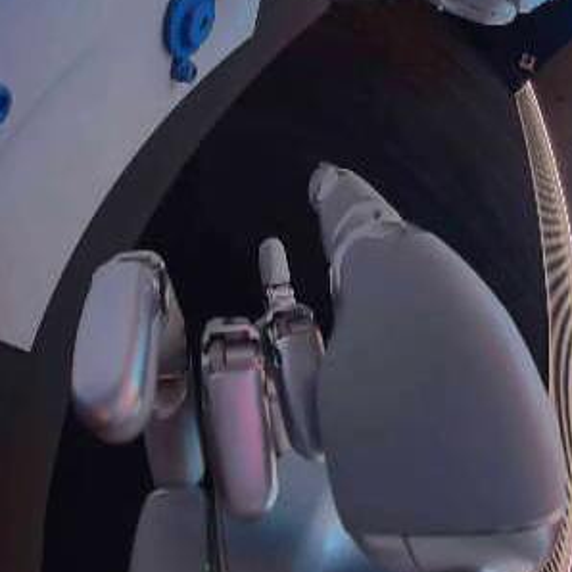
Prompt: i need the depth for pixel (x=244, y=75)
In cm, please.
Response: 37.8 cm from the camera.

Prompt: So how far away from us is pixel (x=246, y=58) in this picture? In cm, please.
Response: The depth is 34.6 cm.

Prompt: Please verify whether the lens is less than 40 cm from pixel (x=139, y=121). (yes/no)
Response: yes

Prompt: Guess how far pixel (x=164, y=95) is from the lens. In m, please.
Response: It's about 0.220 m away.

